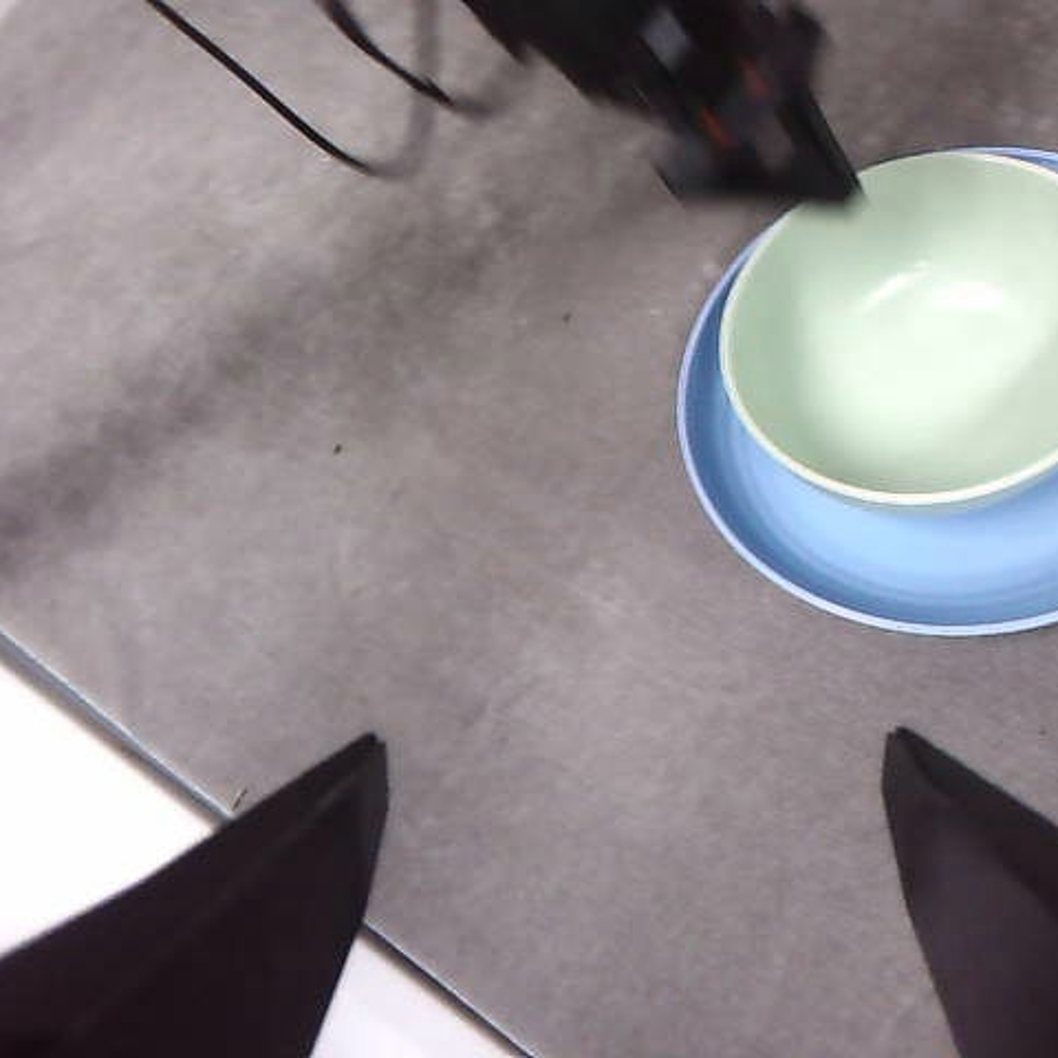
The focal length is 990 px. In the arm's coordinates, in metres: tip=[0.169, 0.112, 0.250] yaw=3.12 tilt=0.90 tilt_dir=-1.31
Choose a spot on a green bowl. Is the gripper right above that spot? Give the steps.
Green bowl: pixel (935, 336)
Spot straight below the gripper: (872, 942)
Offset right in the picture ≈ 0.048 m
Offset up in the picture ≈ 0.220 m
Picture right, in the arm's axes = (cos(yaw), sin(yaw)) = (cos(3.12), sin(3.12)) = (-1.000, 0.022)
Picture up, in the arm's axes = (-sin(yaw), cos(yaw)) = (-0.022, -1.000)
Move = offset right × picture right + offset up × picture up = 0.048 × (-1.000, 0.022) + 0.220 × (-0.022, -1.000) = (-0.053, -0.219) m
Goal = tip + move = (0.169, 0.112) + (-0.053, -0.219) = (0.116, -0.107) m
Distance to move = √((-0.053)² + (-0.219)²) = 0.225 m
Lined up (within 0.02 m)? 0.225 ≥ 0.02, so no
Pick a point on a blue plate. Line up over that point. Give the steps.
Blue plate: pixel (1052, 552)
Spot straight below the gripper: (872, 942)
Offset right in the picture ≈ 0.075 m
Offset up in the picture ≈ 0.125 m
Picture right, in the arm's axes = (cos(yaw), sin(yaw)) = (cos(3.12), sin(3.12)) = (-1.000, 0.022)
Picture up, in the arm's axes = (-sin(yaw), cos(yaw)) = (-0.022, -1.000)
Move = offset right × picture right + offset up × picture up = 0.075 × (-1.000, 0.022) + 0.125 × (-0.022, -1.000) = (-0.078, -0.123) m
Goal = tip + move = (0.169, 0.112) + (-0.078, -0.123) = (0.091, -0.011) m
Distance to move = √((-0.078)² + (-0.123)²) = 0.146 m
Lined up before moving (within 0.02 m)? 0.146 ≥ 0.02, so no
